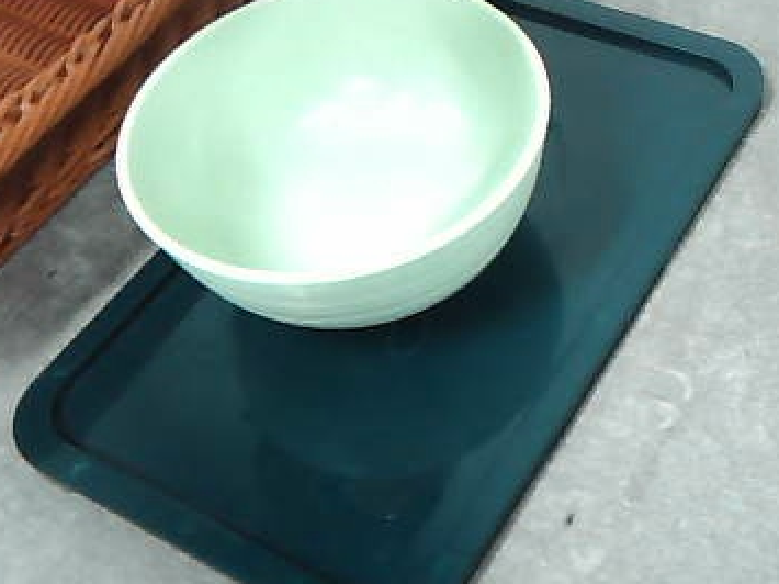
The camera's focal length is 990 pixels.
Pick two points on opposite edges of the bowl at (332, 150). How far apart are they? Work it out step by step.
Real size ≈ 13.1 cm
Opposite edges: (117, 152), (540, 152)
Apparent size = 540 - 117 = 423 px
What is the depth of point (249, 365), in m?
0.33
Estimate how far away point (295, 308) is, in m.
0.28
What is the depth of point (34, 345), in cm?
34.6
